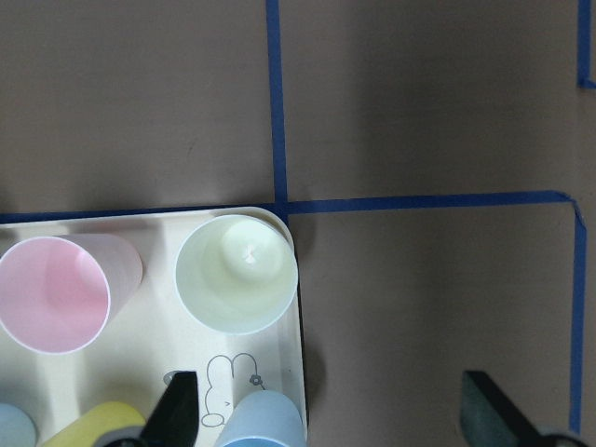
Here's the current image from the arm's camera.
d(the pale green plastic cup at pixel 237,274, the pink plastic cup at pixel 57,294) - 0.134 meters.
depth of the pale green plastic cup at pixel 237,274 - 0.352 meters.
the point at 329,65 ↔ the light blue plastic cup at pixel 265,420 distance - 0.268 meters.
